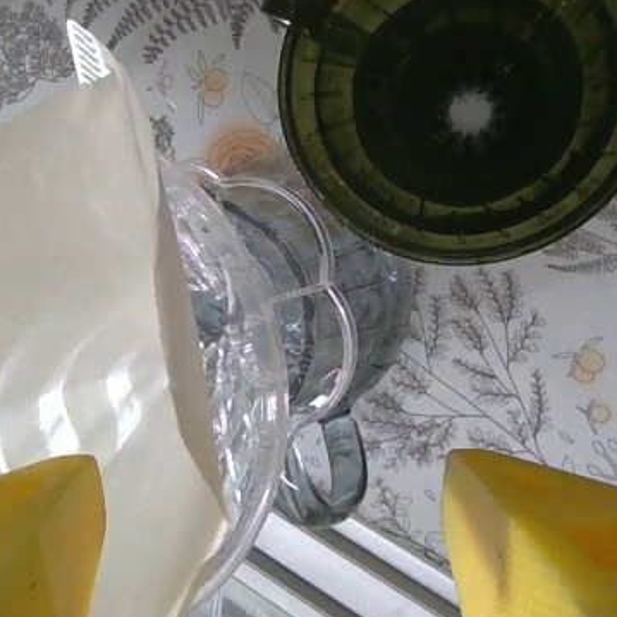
<question>Is 8 cm more than the distance from the fingertips to the olive-green dripper near (471, 69)? Answer yes or no.</question>
<answer>No</answer>
